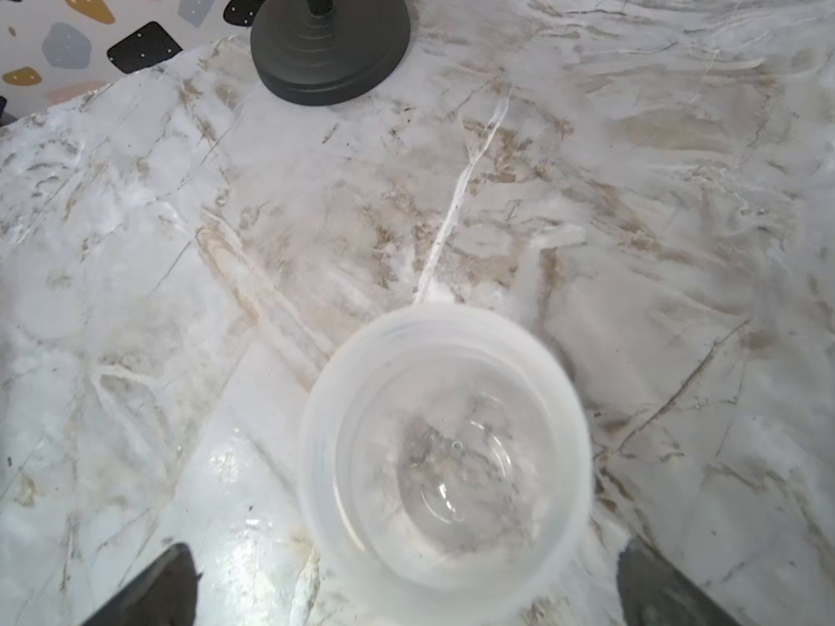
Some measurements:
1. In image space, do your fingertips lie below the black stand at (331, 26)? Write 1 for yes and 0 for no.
1
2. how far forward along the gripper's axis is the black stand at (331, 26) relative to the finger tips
28.1 centimetres
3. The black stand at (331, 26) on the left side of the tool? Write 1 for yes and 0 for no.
1
